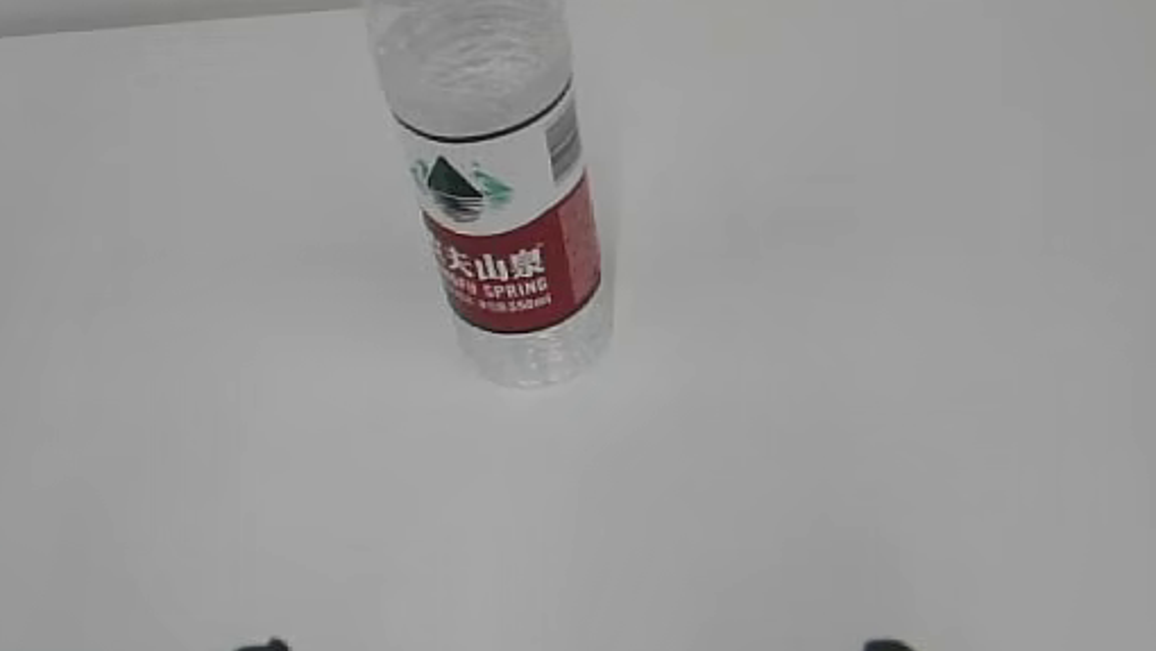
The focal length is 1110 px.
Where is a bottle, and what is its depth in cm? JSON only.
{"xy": [465, 19], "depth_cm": 31.3}
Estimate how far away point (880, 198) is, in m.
0.463
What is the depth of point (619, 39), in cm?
55.2
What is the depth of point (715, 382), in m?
0.413
